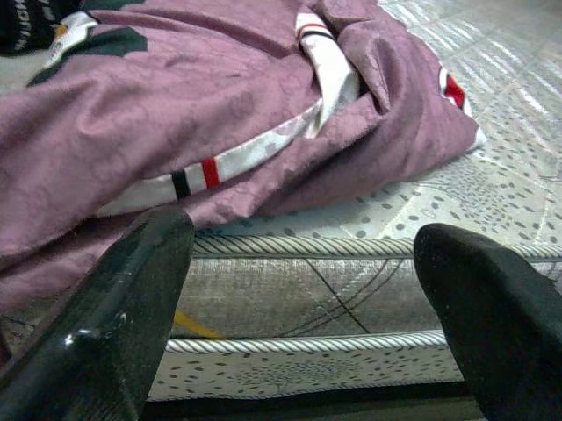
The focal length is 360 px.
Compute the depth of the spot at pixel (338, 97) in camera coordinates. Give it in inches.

7.3 inches

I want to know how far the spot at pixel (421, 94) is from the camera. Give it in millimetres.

215 millimetres

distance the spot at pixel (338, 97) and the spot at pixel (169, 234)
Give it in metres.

0.135 metres

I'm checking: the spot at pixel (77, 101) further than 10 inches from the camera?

no

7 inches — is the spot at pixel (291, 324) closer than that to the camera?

no

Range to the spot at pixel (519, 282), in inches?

2.5 inches

